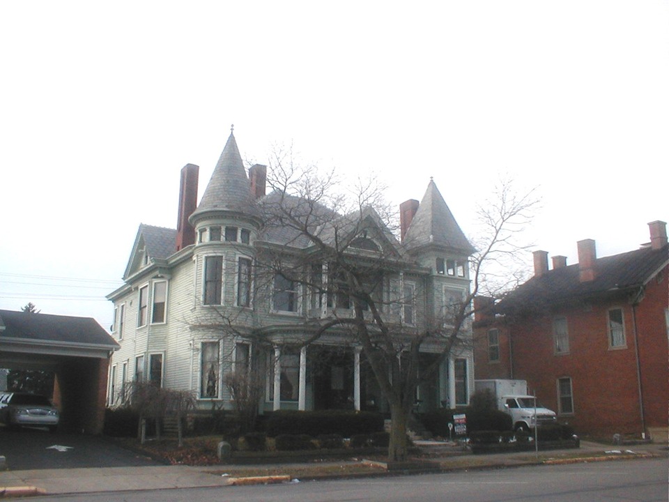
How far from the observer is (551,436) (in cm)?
2908

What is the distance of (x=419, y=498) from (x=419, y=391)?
76.0ft

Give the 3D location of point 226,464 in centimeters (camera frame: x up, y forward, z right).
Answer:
(-644, 2061, -326)

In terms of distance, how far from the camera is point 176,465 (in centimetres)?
2025

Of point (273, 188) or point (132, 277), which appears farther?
point (132, 277)

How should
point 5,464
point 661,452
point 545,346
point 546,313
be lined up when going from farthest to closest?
point 545,346 → point 546,313 → point 661,452 → point 5,464

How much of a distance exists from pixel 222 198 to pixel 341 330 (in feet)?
26.1

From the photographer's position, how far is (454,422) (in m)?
27.5

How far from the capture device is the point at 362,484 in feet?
53.4

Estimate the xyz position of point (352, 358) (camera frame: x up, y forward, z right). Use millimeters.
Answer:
(-5258, 33250, 868)

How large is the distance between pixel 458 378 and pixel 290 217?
18.6m

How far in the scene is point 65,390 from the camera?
114 ft

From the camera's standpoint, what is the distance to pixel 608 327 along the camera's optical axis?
35.5 meters

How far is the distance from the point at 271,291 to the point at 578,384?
20.7 m

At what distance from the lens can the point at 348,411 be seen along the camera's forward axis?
28047mm

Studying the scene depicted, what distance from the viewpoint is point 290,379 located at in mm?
30828

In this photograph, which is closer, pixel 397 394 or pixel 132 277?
pixel 397 394

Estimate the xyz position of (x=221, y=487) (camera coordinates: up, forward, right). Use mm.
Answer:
(-5679, 16391, -2726)

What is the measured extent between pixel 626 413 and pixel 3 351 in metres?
28.9

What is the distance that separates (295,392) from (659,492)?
19309mm

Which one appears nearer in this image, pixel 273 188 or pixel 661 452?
pixel 273 188

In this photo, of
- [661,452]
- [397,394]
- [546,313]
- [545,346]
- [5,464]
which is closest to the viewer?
[5,464]

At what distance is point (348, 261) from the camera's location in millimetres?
24078
